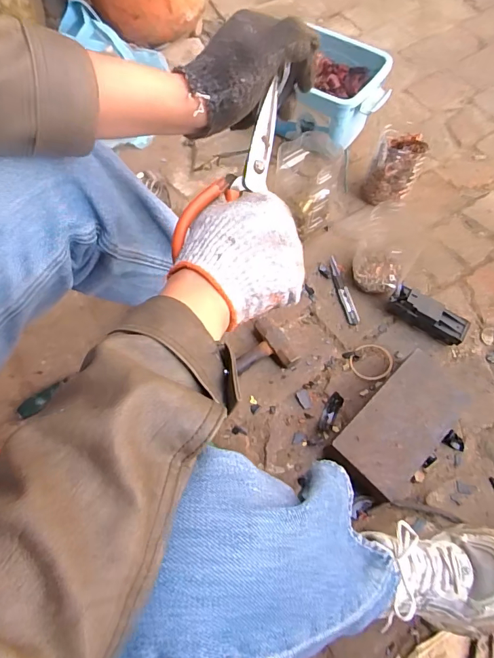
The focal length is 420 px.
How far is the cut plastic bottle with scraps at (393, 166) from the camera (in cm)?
83.8
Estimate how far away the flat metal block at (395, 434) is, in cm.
64.5
